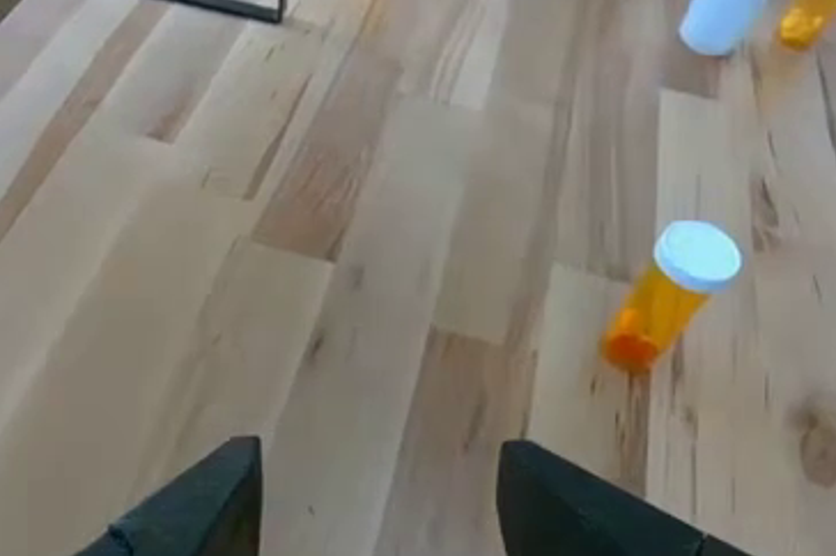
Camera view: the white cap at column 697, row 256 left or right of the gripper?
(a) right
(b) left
a
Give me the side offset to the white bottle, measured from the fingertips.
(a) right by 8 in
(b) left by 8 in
a
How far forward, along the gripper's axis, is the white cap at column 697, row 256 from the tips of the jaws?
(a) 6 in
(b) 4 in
a
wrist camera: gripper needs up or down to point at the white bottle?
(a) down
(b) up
b
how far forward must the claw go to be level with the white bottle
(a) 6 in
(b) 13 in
b
